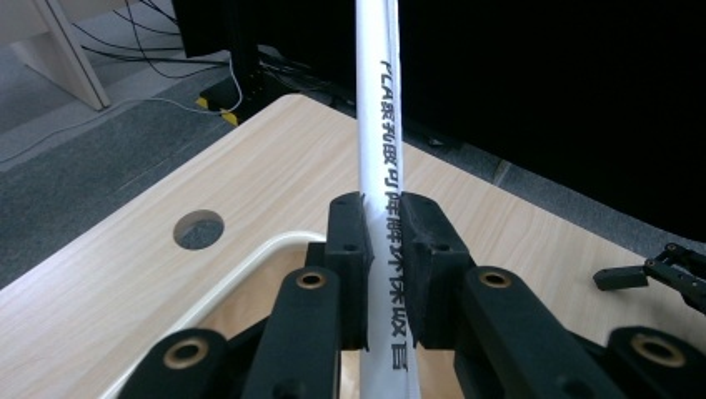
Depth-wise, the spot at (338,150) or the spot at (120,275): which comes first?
That would be the spot at (120,275).
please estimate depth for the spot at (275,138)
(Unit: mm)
Roughly 459 mm.
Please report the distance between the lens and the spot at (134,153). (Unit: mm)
1301 mm, roughly.
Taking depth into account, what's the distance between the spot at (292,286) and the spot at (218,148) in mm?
Approximately 409 mm.
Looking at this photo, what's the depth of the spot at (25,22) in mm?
1157 mm.
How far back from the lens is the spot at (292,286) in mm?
69 mm from the camera.
